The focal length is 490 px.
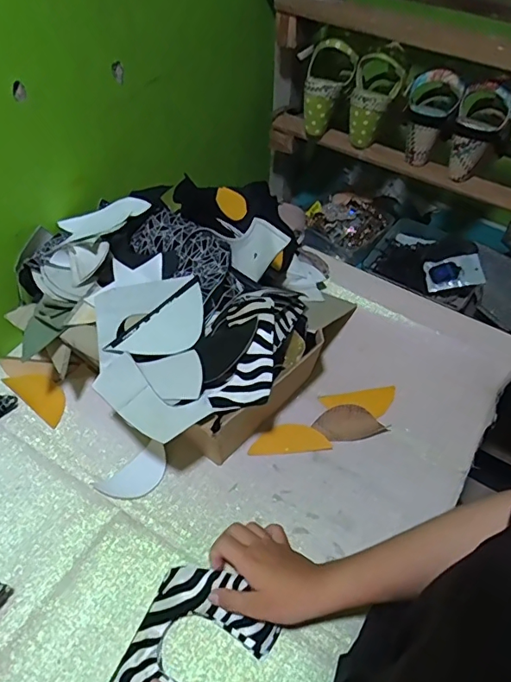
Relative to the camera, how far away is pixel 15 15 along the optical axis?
1.612ft

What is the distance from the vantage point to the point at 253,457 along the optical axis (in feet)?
2.020

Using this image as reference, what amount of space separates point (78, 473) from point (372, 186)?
931 mm

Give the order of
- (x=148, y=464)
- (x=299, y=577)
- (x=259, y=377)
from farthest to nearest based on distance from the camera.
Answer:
(x=148, y=464)
(x=259, y=377)
(x=299, y=577)

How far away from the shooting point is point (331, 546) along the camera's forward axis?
21.64 inches

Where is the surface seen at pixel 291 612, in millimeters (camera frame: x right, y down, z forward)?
(34, 254, 459)

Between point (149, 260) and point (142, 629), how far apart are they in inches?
15.95

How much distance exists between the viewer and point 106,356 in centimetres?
54.8

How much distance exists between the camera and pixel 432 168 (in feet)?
2.563

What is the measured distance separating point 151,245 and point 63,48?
232 millimetres

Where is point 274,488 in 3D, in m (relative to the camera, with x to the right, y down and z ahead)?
(0.023, 0.178, 0.592)

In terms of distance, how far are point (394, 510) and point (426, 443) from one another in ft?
0.340

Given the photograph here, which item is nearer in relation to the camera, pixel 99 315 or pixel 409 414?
pixel 99 315

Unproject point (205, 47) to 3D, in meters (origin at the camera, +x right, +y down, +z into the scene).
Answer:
(-0.078, -0.463, 0.773)

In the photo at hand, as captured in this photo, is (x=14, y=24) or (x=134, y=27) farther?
(x=134, y=27)

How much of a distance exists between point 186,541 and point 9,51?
1.820 feet

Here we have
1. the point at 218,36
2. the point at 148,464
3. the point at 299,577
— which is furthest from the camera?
the point at 218,36

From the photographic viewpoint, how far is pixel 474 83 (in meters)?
0.686

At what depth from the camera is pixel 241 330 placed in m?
0.550

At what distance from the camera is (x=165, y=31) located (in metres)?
0.677

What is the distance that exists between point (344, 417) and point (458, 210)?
0.713 metres

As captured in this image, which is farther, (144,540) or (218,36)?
(218,36)

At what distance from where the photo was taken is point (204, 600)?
1.627 ft
